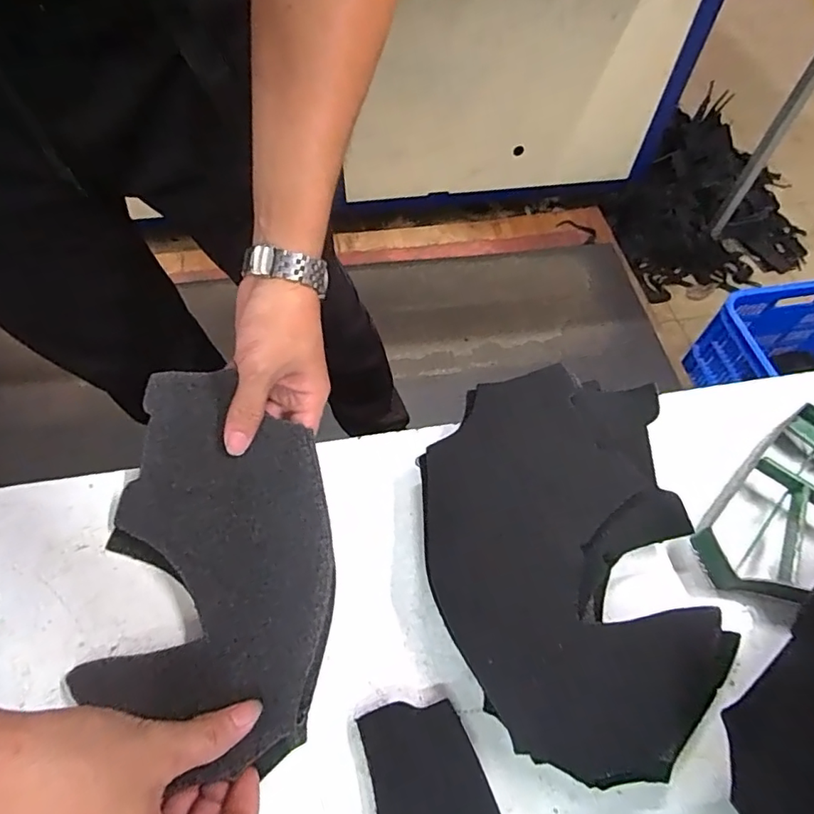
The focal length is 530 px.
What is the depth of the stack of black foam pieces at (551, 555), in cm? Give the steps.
Endpoints: (511, 378), (647, 783)
Actual span ≈ 29.5 cm
Apparent span = sqrt((647 - 511)^2 + (783 - 378)^2) = 427 px
Distance = focal length * actual span / apparent span = 530 * 29.5 / 427 = 36.6 cm
